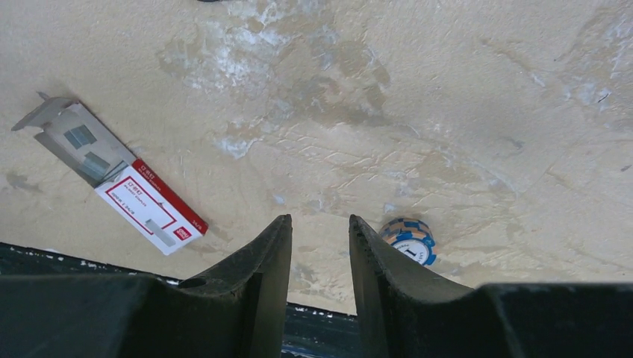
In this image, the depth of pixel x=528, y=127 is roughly 18.6 cm.
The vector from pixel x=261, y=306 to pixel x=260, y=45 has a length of 13.9 cm.
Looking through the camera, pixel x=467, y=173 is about 20.5 cm away.
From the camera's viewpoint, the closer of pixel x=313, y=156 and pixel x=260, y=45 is pixel x=260, y=45.
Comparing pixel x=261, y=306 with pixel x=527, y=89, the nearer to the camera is pixel x=261, y=306.
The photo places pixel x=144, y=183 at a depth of 20.9 cm.
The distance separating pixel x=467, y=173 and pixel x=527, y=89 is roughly 5.7 cm.
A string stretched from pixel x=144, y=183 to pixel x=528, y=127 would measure 23.8 cm.
